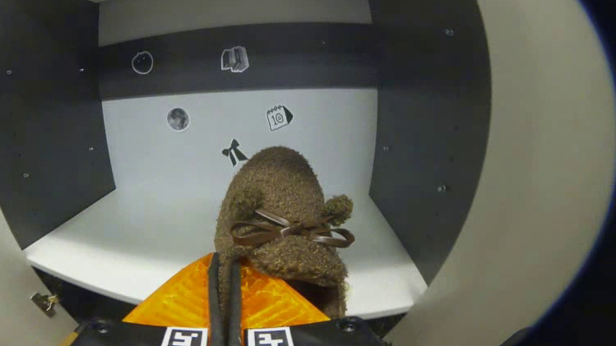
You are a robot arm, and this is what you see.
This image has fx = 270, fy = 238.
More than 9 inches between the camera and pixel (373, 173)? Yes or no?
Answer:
yes
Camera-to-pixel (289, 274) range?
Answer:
That's 4.9 inches.
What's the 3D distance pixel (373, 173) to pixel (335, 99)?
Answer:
Best guess: 6.5 inches.
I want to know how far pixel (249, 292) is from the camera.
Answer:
Somewhere near 4.1 inches.
